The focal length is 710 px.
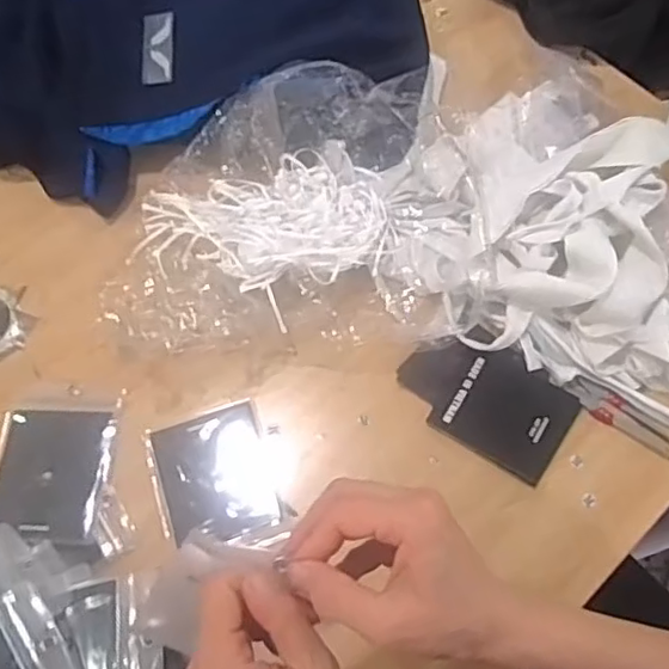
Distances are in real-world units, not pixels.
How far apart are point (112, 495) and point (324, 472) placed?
0.522 feet

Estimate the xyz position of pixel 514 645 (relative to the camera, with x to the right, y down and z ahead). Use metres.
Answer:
(0.086, 0.150, 0.325)

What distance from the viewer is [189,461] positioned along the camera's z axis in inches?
22.22

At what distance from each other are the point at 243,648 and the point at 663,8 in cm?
67.1

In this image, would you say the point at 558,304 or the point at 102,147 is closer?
the point at 558,304

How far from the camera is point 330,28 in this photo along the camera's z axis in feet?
2.14

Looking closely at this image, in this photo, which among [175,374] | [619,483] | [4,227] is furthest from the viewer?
[4,227]

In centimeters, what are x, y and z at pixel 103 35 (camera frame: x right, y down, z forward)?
(-18.7, -24.5, 62.8)

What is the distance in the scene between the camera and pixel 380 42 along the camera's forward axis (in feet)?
2.18

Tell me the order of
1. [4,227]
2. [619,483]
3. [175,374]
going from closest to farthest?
[619,483] < [175,374] < [4,227]

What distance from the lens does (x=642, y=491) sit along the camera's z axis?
518 mm

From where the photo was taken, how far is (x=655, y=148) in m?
0.59

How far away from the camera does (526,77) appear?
67.2 centimetres

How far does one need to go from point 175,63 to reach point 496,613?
1.697 feet

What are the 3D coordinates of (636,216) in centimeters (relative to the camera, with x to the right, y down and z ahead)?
(24.4, -9.5, 55.4)

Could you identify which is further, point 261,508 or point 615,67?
point 615,67

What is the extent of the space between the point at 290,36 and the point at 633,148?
0.31 meters

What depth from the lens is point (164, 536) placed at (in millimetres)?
538

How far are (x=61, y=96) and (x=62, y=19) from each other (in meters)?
0.06

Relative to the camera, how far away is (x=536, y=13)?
2.278ft

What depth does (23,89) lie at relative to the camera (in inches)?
25.20

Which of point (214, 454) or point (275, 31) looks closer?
point (214, 454)
